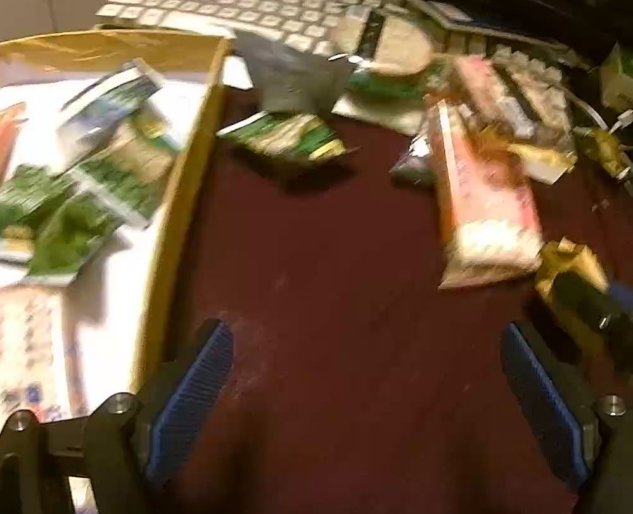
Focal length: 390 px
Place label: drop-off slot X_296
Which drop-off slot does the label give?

X_296

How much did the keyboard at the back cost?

Can't tell from the photo

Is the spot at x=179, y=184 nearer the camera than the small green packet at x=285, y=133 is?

yes

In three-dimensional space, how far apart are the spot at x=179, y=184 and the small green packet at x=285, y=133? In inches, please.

I'd say 2.8 inches.

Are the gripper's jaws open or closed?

The gripper's jaws are wide open.

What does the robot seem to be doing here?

Sorting snack packets into a box

